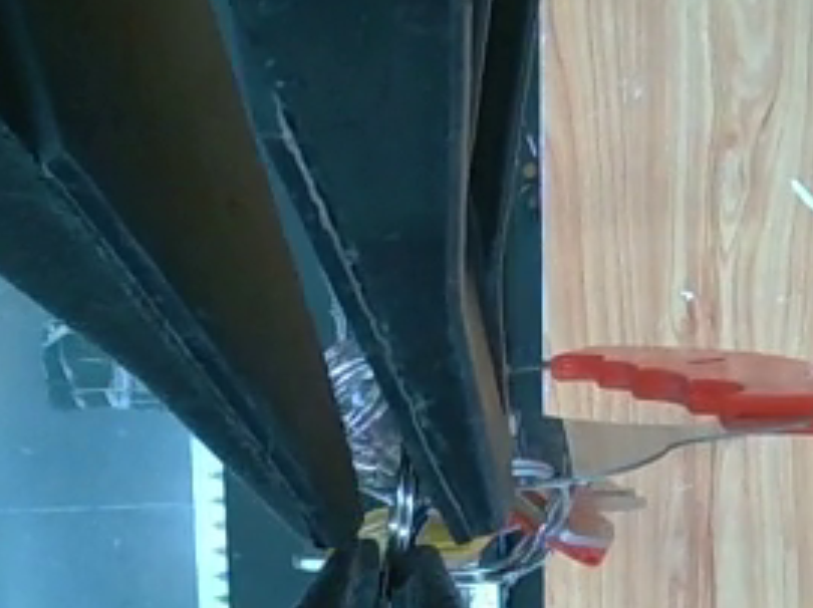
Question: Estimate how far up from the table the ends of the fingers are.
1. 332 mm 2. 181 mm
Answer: 1. 332 mm

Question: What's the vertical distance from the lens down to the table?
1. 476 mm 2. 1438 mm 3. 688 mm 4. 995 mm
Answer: 1. 476 mm

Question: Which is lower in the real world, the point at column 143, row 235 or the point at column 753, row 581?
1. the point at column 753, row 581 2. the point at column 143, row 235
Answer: 1. the point at column 753, row 581

